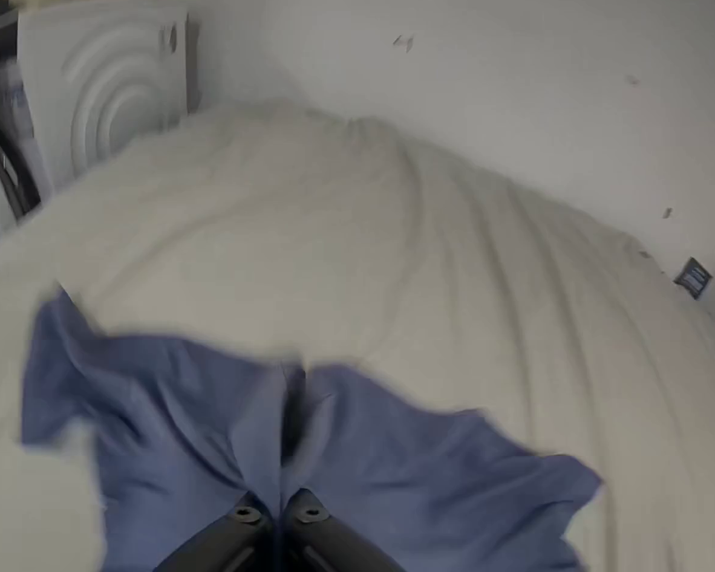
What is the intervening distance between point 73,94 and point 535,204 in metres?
1.06

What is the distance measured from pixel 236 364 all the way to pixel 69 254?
0.28 metres

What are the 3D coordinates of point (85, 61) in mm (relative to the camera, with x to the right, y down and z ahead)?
(-500, -496, 459)

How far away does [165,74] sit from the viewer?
0.73 m

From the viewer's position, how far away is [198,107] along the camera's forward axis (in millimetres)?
1017

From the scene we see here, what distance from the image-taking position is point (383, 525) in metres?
0.21

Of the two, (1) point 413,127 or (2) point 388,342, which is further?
(1) point 413,127

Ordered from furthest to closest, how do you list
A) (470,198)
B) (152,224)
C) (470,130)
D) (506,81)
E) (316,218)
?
(470,130)
(506,81)
(470,198)
(316,218)
(152,224)

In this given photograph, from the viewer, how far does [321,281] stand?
38.0 centimetres

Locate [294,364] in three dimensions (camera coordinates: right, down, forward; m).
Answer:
(-0.054, 0.069, 0.292)

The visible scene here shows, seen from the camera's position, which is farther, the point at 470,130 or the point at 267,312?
the point at 470,130

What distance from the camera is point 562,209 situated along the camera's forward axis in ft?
2.90

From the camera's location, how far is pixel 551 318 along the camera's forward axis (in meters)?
0.46

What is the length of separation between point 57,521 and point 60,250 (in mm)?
328

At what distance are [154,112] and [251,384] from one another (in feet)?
2.82

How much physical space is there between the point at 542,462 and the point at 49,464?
1.452ft

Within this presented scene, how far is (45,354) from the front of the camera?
0.21 metres

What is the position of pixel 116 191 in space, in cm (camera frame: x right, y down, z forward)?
(-35.3, -16.0, 42.6)

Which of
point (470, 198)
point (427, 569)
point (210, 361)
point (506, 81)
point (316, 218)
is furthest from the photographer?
point (506, 81)

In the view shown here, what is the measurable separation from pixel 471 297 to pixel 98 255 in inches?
18.22

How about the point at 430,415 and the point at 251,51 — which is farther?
the point at 251,51

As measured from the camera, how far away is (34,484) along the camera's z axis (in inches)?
6.00

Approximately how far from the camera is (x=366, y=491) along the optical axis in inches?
8.88
